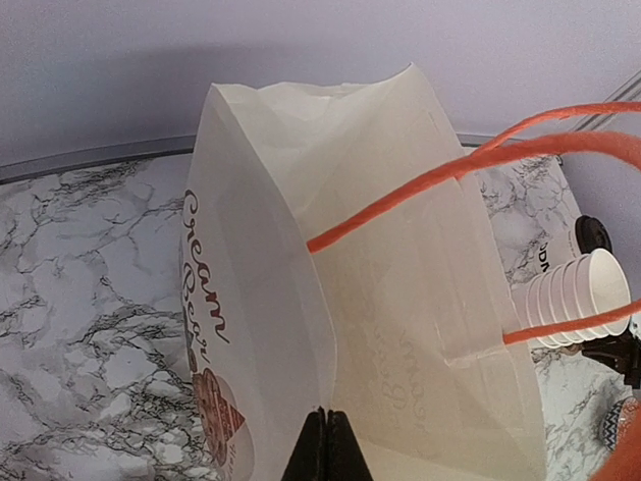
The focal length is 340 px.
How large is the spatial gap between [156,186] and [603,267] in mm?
502

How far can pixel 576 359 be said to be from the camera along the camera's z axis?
0.452 metres

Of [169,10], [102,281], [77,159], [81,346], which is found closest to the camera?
[169,10]

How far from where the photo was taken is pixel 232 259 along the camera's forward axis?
0.423ft

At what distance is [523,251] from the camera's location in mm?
498

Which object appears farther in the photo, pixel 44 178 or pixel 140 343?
pixel 44 178

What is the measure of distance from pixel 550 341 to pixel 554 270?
76 mm

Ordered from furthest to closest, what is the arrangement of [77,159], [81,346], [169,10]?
[77,159] > [81,346] > [169,10]

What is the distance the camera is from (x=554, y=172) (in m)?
0.619

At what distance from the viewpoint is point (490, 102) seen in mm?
498

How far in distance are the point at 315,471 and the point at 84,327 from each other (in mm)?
343

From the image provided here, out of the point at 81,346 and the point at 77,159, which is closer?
the point at 81,346

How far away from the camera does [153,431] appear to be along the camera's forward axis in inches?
10.99

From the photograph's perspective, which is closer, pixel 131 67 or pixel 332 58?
pixel 131 67

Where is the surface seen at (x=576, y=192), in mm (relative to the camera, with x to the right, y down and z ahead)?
(610, -119, 661)

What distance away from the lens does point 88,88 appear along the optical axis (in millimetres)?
294

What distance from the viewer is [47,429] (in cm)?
24.2

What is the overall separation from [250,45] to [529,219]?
519mm

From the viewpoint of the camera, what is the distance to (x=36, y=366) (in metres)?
0.263

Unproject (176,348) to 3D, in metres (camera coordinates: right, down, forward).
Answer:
(-0.147, 0.109, 0.318)

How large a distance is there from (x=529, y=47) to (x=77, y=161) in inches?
24.91

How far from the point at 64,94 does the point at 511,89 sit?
628 mm

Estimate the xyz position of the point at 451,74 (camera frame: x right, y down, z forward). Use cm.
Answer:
(18.4, -23.4, 42.3)
